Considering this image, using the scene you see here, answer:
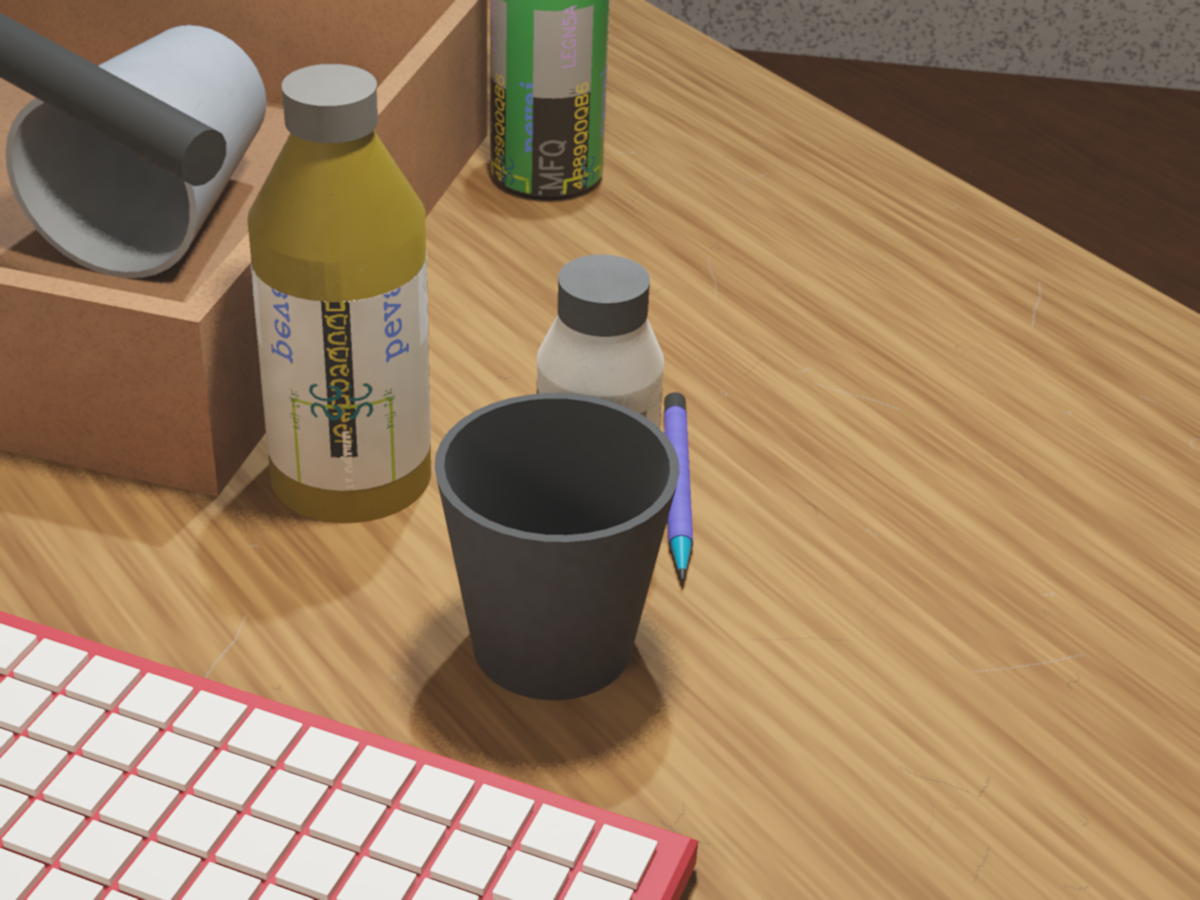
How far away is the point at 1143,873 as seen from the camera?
1.779 feet

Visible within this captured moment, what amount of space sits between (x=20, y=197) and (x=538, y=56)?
0.227 metres

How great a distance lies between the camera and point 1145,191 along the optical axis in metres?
2.826

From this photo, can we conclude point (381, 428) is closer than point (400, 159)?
Yes

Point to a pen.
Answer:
(683,494)

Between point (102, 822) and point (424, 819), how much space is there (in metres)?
0.092

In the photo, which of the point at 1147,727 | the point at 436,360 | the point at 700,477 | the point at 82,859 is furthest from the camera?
the point at 436,360

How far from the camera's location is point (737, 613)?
0.627m

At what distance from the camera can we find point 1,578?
2.061 ft

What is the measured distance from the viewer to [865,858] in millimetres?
543

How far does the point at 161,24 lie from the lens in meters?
0.905

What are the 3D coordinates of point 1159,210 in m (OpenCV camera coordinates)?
(0.842, -0.361, 2.779)

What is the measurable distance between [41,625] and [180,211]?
26.7 centimetres

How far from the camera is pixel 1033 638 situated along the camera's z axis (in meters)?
0.623

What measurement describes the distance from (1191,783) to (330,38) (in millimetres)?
533

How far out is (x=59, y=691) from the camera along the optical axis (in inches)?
22.30

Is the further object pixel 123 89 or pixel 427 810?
pixel 123 89

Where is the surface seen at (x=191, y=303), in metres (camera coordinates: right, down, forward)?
(-0.140, -0.050, 0.632)

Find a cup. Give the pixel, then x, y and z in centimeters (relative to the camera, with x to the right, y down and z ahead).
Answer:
(555, 585), at (-1.3, 4.0, 55.1)
